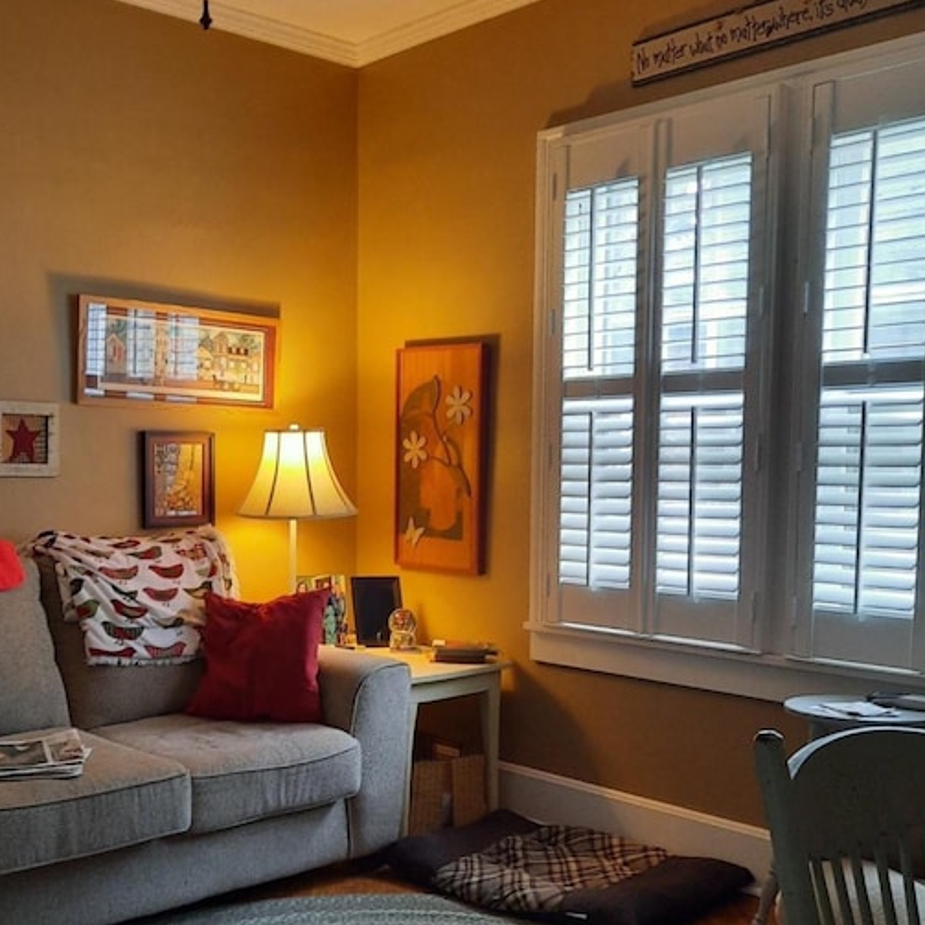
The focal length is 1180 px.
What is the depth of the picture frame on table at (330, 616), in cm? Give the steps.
Opposite edges: (326, 575), (327, 645)
Actual size ≈ 24.4 cm
Size in the image = √((327 − 326)² + (645 − 575)²) = 70 px
Distance = focal length × actual size ÷ size in the image = 1180 × 24.4 ÷ 70 = 411.3 cm
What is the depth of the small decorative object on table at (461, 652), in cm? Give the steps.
Opposite edges: (432, 652), (498, 655)
Actual size ≈ 21.6 cm
Size in the image = √((498 − 432)² + (655 − 652)²) = 66 px
Distance = focal length × actual size ÷ size in the image = 1180 × 21.6 ÷ 66 = 386.2 cm
